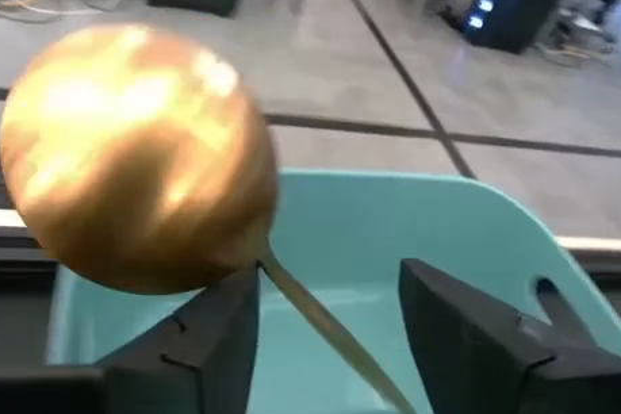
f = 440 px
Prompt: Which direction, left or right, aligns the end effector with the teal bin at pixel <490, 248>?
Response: right

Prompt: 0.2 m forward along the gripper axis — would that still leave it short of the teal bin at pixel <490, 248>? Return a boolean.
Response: false

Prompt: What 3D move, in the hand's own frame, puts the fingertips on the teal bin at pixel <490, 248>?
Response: right 0.093 m, down 0.044 m and forward 0.110 m

